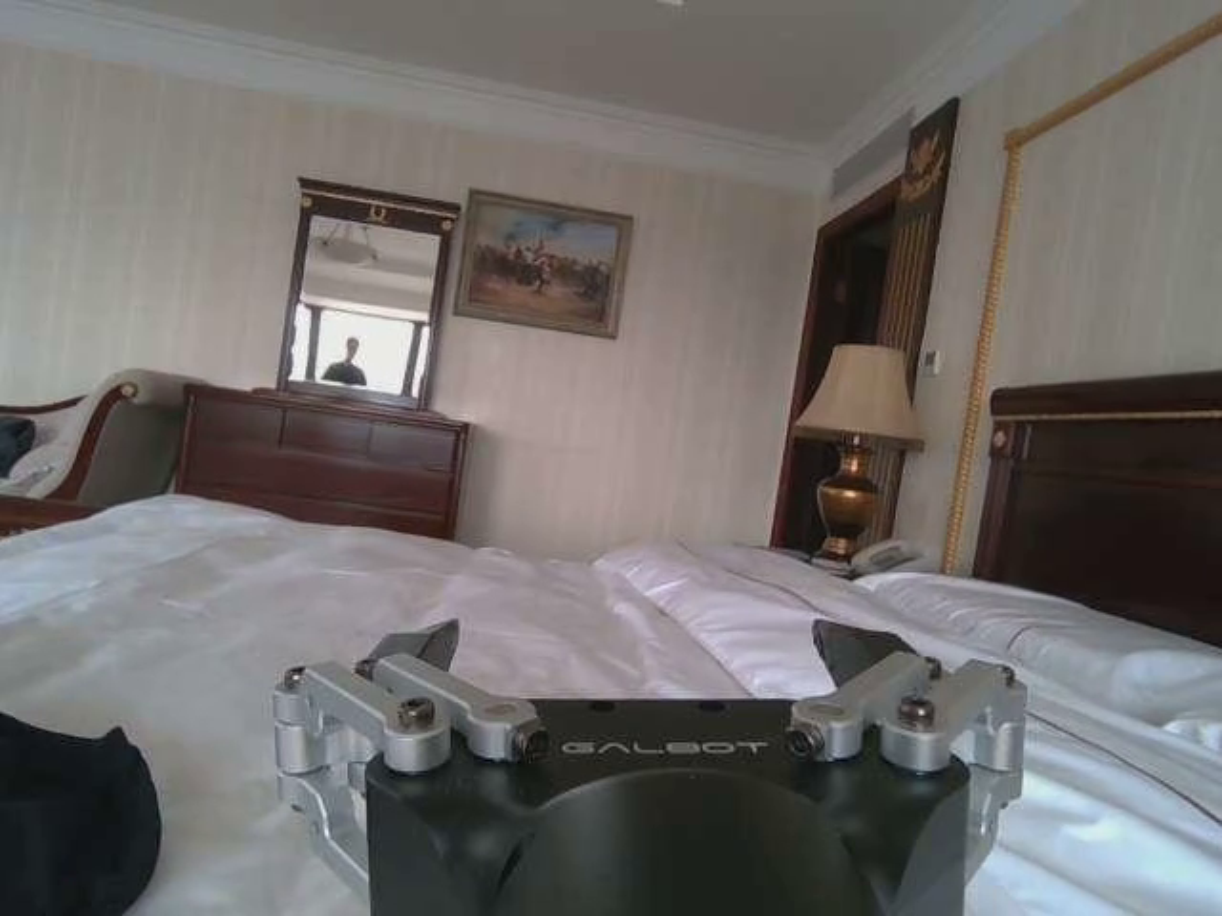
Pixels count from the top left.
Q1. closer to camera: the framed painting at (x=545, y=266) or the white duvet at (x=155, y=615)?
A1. white duvet

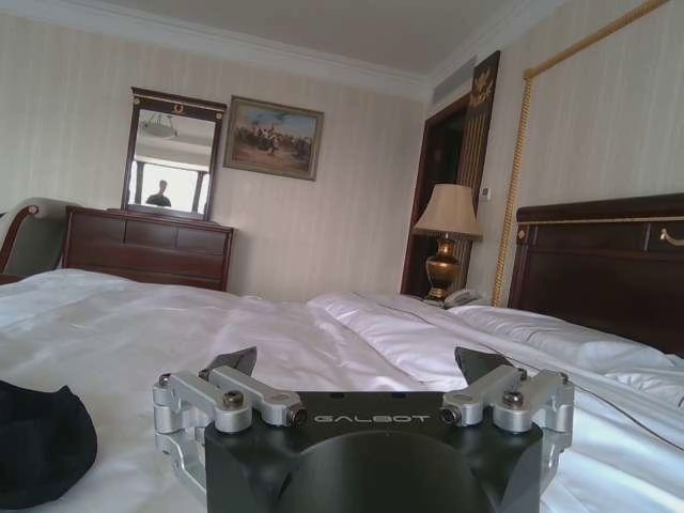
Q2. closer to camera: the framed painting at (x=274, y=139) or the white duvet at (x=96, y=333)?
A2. white duvet

